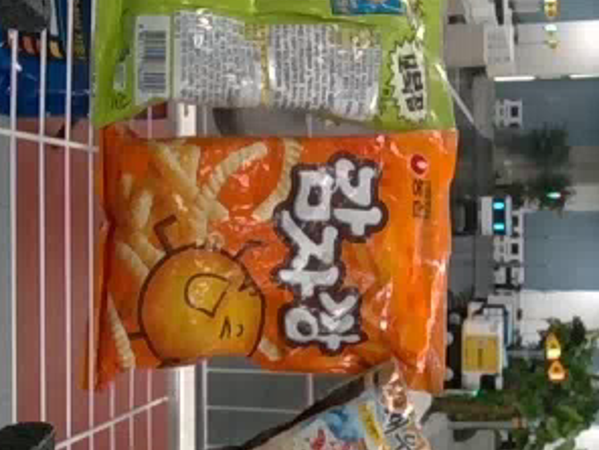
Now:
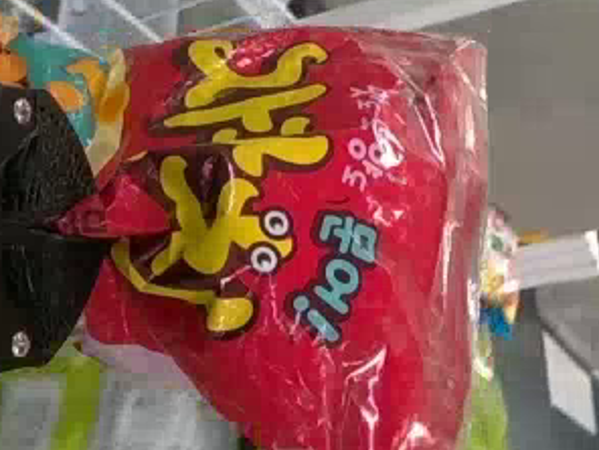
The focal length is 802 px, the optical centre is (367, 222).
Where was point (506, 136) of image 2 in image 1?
out of view
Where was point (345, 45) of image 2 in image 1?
out of view
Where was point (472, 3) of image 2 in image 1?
out of view
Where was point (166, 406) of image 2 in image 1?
out of view
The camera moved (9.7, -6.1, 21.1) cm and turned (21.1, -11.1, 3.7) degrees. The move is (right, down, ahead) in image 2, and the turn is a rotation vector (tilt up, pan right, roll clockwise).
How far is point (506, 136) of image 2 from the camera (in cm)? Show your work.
Same point in image 1: out of view, so can't triangulate
Estimated depth ≈ 168.4 cm
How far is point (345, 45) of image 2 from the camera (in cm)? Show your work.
Same point in image 1: out of view, so can't triangulate
Estimated depth ≈ 20.9 cm
